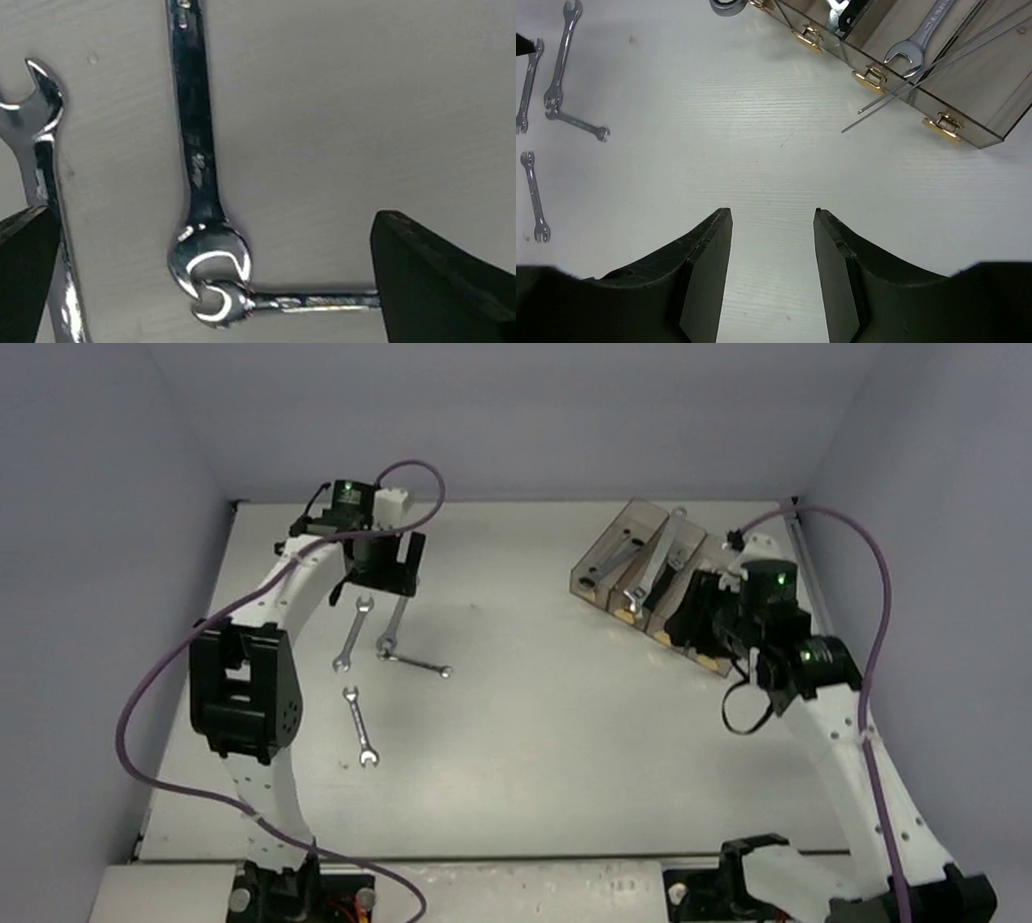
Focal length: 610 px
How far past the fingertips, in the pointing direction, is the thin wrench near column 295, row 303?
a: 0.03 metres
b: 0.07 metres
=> a
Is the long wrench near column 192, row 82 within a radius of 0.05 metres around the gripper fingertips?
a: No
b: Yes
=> a
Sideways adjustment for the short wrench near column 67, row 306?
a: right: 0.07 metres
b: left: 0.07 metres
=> b
